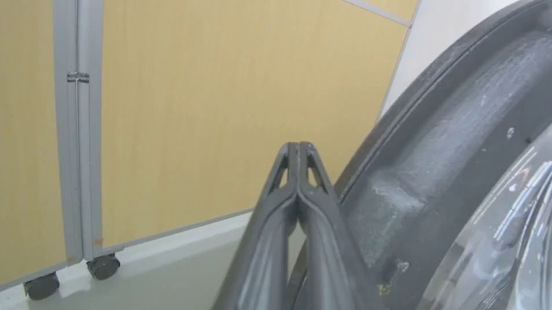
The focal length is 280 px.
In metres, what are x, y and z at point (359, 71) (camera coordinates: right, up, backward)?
(0.293, 0.295, -0.959)

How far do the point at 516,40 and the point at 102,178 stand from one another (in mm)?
718

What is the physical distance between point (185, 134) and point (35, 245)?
1.219 feet

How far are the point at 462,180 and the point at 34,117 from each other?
646 mm

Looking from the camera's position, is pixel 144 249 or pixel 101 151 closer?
pixel 101 151

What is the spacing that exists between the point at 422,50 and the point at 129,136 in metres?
1.023

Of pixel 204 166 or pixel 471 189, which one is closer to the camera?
pixel 471 189

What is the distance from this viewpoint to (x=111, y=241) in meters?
0.711

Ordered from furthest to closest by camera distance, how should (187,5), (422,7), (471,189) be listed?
(422,7) > (187,5) > (471,189)

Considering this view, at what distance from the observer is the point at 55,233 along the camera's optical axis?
632 millimetres

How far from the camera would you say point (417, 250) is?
0.527 ft

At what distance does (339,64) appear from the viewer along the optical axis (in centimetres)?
89.1

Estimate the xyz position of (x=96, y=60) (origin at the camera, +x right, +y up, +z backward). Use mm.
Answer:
(-328, 173, -527)

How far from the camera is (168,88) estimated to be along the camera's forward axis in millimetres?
626

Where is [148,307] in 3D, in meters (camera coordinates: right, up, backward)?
(-0.297, -0.358, -0.704)

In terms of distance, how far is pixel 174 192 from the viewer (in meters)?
0.752

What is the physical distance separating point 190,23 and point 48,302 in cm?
69.1

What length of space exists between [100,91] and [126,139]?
0.113 m

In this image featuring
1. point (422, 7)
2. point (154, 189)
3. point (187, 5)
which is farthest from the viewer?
point (422, 7)

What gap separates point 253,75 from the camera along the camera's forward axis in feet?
2.396

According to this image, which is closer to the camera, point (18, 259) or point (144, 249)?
point (18, 259)

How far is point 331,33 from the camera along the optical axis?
81.1 centimetres

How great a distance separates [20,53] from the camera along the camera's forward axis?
46.0 centimetres
